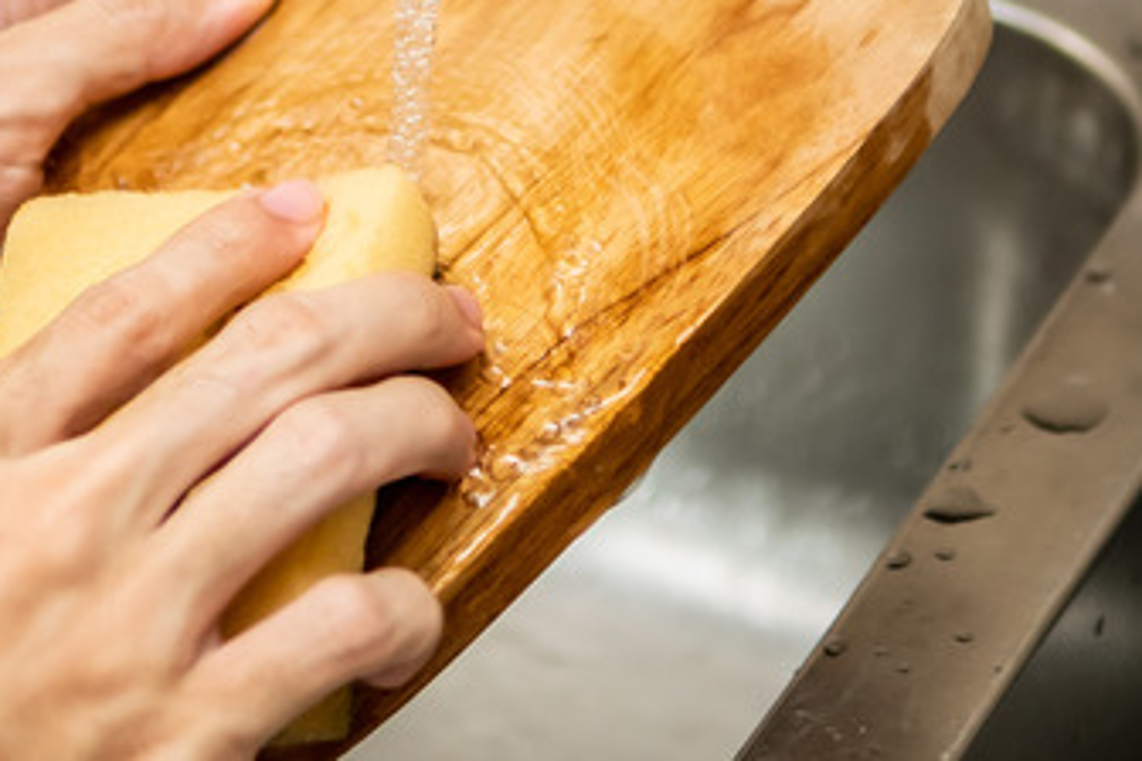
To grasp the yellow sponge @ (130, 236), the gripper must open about 3.1 inches.
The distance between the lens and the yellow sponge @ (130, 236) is 31.9 inches.
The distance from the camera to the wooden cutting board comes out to 32.9 inches.
